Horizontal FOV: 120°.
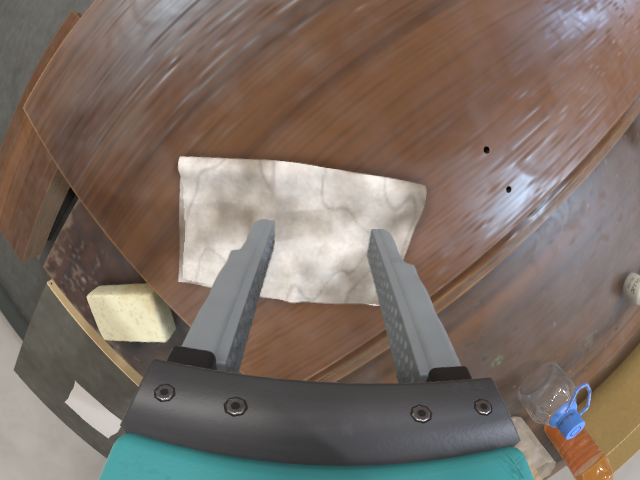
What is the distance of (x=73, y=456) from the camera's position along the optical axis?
0.966 meters

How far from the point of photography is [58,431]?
3.260 feet

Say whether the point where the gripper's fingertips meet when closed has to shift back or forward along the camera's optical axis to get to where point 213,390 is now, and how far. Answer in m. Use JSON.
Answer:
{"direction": "back", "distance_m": 0.114}

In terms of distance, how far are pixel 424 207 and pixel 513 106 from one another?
0.104 m

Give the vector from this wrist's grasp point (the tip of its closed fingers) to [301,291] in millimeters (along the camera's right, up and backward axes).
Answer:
(-14, -37, -44)

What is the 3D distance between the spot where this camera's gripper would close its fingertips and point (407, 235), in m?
0.066

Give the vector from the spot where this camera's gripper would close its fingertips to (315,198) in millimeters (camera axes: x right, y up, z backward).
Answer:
(-4, 25, -26)

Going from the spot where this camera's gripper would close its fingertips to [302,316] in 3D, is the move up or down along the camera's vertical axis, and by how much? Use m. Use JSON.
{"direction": "down", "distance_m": 0.058}

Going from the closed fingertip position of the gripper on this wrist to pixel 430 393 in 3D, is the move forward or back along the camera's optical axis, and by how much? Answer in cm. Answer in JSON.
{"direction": "back", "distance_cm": 11.0}

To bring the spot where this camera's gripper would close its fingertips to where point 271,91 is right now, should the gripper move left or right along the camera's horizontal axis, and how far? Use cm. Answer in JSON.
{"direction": "left", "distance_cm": 3.2}

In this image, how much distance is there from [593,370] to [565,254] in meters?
0.264

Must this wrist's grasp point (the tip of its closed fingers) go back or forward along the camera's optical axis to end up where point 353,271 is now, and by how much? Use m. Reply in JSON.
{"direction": "forward", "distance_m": 0.041}

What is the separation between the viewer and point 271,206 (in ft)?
0.626

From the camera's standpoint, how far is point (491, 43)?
163 mm

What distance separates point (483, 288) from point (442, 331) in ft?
0.712

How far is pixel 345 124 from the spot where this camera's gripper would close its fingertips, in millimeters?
75

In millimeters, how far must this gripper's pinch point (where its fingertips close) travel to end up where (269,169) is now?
55

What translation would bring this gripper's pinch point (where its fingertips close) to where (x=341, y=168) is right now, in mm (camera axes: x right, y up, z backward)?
(13, 44, -23)

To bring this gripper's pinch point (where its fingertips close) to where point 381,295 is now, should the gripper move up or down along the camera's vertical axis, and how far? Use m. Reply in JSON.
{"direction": "down", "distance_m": 0.025}

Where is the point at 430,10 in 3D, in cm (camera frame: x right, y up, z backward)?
(7.5, 15.6, -15.8)
